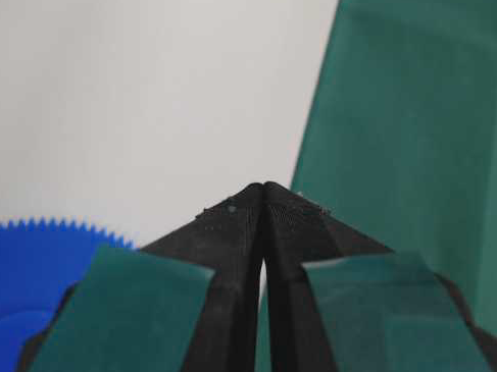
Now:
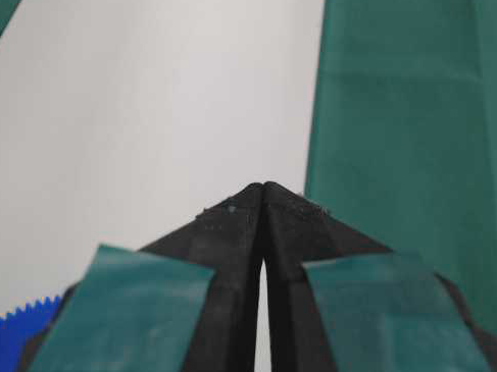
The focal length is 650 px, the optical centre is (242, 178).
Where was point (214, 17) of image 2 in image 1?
out of view
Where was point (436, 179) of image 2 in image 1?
[433, 145]
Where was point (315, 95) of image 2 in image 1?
[329, 31]
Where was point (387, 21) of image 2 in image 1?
out of view
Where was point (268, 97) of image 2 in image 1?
[280, 26]
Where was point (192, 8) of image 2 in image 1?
out of view
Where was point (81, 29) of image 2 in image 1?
out of view
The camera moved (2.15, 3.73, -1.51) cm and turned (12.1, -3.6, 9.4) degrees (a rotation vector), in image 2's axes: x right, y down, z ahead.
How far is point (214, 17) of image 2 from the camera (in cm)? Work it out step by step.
Match in image 1: out of view, so can't triangulate
Depth by eye ≈ 43.5 cm
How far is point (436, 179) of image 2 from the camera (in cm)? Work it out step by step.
Match in image 1: (433, 145)
Lens distortion: small
Without the rotation = (433, 145) rotated by (-12.1, 3.6, -9.4) degrees = (483, 248)
Disparity in y = 248 - 179 = 69 px
Pixels from centre = 248 - 178 = 70 px
Depth = (focal length × move down - pixels from centre × move ahead) / disparity = (650 × 3.73 - 70 × (-1.51)) / 69 = (2424.5 - (-105.7)) / 69 = 2530.2 / 69 = 36.7 cm
